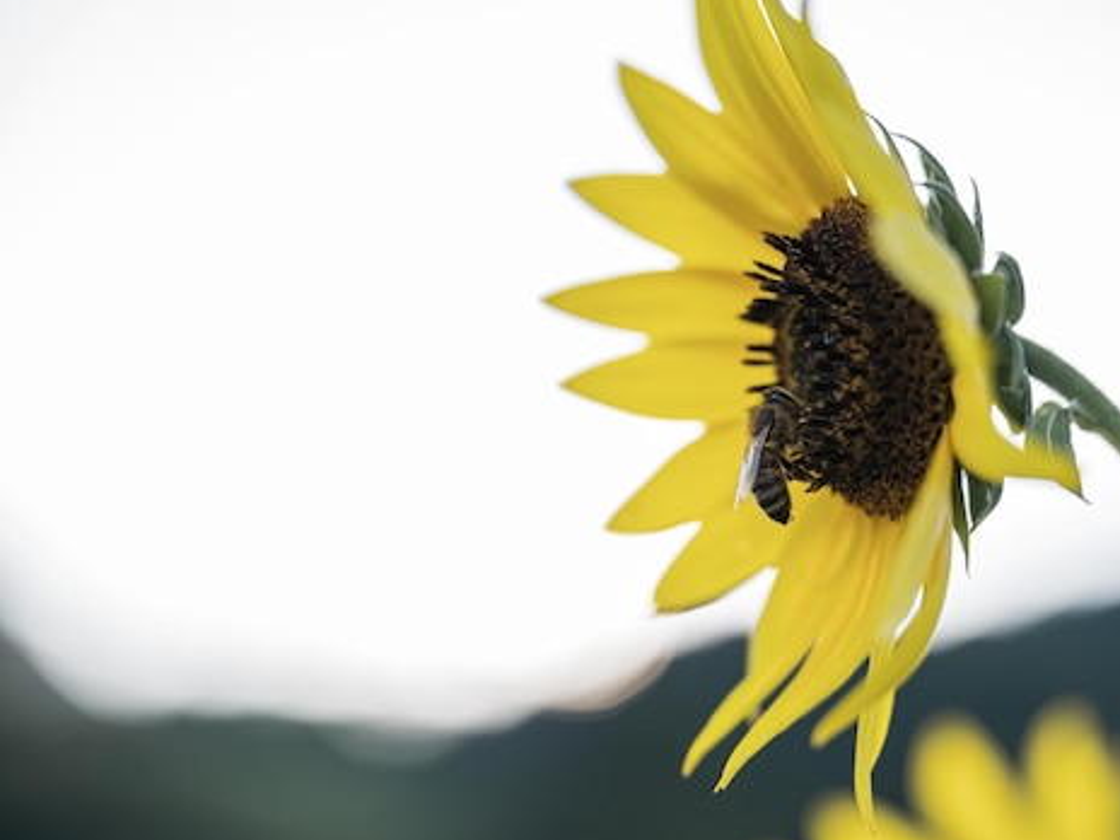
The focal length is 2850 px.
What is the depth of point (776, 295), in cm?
31.5
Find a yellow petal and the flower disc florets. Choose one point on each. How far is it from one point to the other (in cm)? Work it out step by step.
Yellow petal: at (901, 599), depth: about 25.6 cm
Flower disc florets: at (850, 365), depth: about 31.1 cm
Offset in the image plane: about 2.3 cm
Depth offset = 31.1 - 25.6 = 5.5 cm
Total distance = sqrt(offset in the image plane^2 + depth offset^2) = sqrt(2.3^2 + 5.5^2) = 6.0 cm
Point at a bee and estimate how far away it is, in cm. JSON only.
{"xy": [768, 455], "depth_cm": 30.1}
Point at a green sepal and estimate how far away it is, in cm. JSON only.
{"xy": [952, 211], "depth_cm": 27.1}
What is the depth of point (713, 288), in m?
0.32
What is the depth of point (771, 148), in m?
0.30
